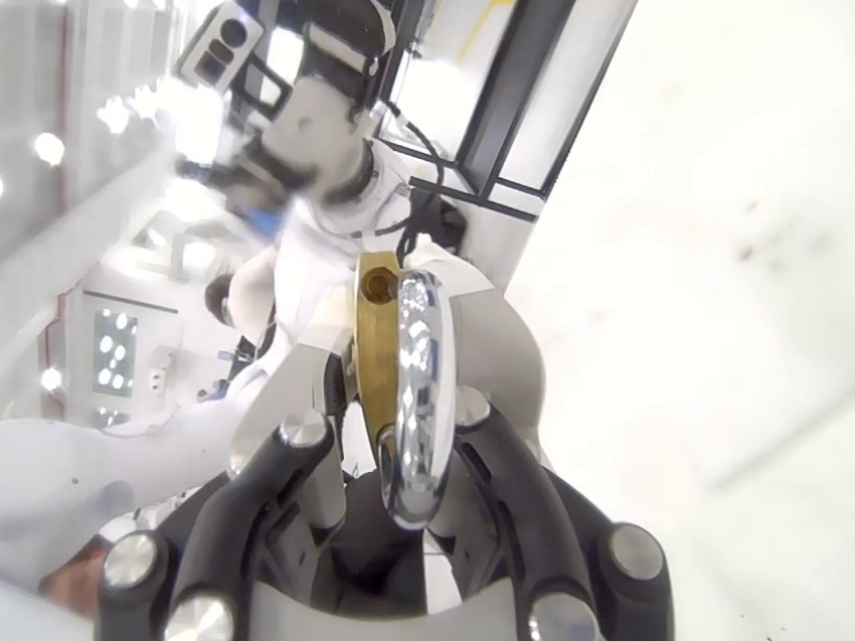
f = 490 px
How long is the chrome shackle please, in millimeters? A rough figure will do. about 45 millimetres
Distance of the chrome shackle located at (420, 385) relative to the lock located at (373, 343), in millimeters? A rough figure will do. about 24 millimetres
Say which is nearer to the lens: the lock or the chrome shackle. the chrome shackle
